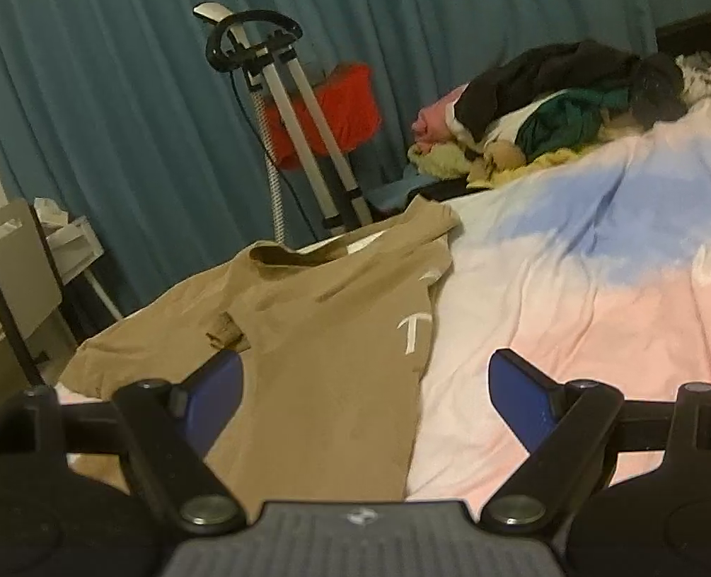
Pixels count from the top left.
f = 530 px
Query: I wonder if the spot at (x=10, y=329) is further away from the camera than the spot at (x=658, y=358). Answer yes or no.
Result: Yes.
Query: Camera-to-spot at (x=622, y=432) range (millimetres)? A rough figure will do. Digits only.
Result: 84
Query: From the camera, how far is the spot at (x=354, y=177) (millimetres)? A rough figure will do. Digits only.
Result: 1469
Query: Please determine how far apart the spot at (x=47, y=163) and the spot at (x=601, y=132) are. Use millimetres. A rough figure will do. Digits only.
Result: 1861
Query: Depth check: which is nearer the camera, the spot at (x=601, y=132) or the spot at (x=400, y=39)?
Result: spot at (x=601, y=132)
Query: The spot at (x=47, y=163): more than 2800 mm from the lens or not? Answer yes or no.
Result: No.
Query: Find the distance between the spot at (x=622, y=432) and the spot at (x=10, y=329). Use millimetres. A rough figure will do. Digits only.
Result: 1405
